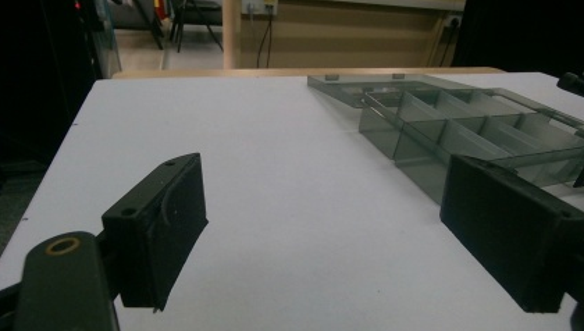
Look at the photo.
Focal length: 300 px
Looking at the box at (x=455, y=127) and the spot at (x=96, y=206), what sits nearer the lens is the spot at (x=96, y=206).
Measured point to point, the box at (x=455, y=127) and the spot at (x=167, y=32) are 292.1 cm apart.
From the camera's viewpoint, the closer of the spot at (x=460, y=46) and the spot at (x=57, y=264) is the spot at (x=57, y=264).
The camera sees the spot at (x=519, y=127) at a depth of 30.1 cm.
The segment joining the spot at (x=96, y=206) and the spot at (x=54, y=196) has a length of 3.2 cm.
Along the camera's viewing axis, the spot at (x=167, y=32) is 264.9 cm out.
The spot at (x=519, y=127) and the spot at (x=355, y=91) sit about 20.1 cm from each other.
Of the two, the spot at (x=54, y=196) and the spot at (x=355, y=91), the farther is the spot at (x=355, y=91).
